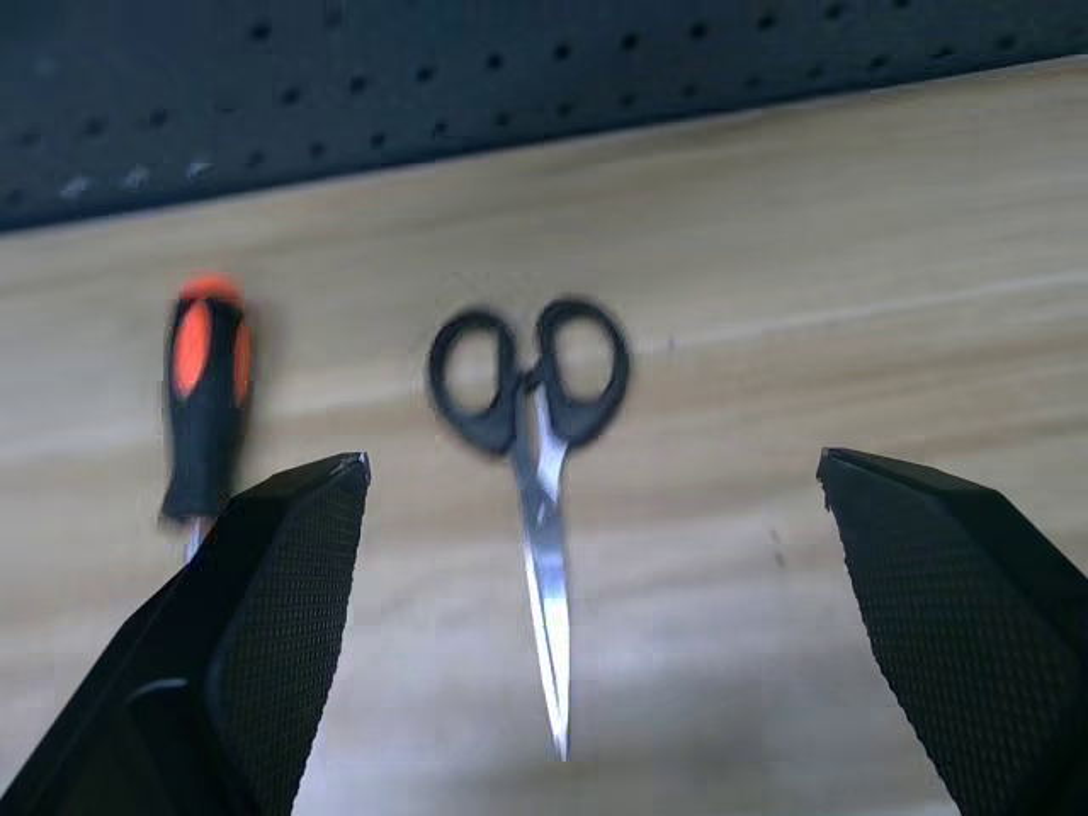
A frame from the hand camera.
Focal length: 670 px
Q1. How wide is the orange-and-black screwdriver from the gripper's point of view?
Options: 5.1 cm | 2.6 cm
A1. 2.6 cm

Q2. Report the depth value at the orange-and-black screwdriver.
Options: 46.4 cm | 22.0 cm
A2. 22.0 cm

